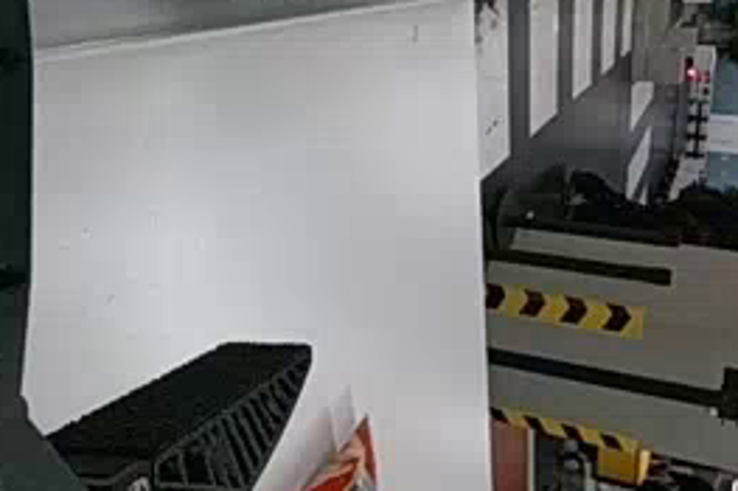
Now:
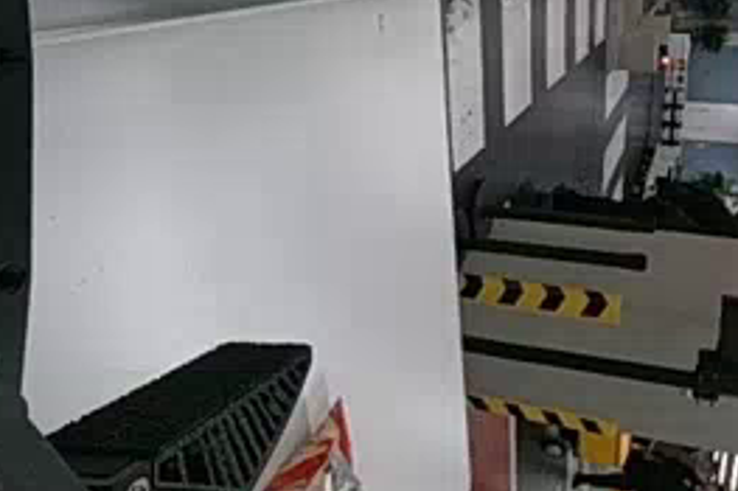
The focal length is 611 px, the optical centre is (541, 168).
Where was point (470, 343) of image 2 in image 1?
[491, 355]
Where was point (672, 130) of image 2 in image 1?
[696, 142]
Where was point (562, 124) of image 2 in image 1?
[586, 135]
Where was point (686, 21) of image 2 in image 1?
[712, 32]
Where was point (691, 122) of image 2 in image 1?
[716, 134]
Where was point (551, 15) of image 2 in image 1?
[578, 26]
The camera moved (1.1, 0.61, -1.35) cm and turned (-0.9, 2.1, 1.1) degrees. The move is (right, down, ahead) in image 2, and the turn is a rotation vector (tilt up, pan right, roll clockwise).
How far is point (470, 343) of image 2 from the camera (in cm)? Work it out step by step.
In image 1: (491, 355)
Lens distortion: small
Without the rotation = (491, 355) rotated by (0.9, -2.1, -1.1) degrees = (472, 346)
Disparity in y = 346 - 343 = 3 px, too small to triangulate
Depth ≈ 191.1 cm
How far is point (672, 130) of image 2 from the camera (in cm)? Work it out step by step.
In image 1: (696, 142)
Lens distortion: small
Without the rotation = (696, 142) rotated by (0.9, -2.1, -1.1) degrees = (672, 130)
Disparity in x = 672 - 672 = 0 px, too small to triangulate
Depth ≈ 1524.7 cm
